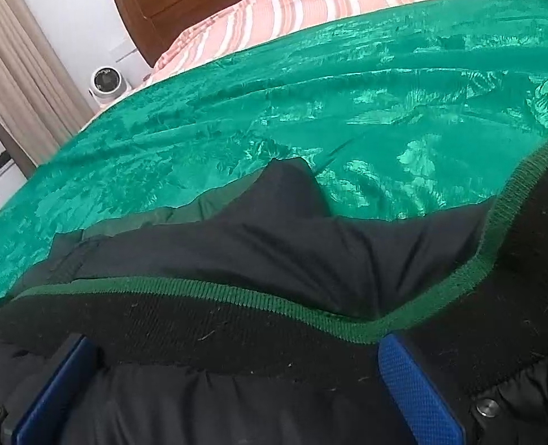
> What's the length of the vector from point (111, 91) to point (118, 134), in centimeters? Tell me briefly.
Just about 168 cm.
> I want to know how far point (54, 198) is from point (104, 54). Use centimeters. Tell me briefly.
approx 194 cm
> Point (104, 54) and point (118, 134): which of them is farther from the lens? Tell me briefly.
Point (104, 54) is the farther one.
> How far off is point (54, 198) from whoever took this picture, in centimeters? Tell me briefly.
Depth: 55 cm.
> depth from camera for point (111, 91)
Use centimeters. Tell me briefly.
Maybe 203 cm.
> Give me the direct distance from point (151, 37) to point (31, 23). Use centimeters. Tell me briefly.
It comes to 102 cm.
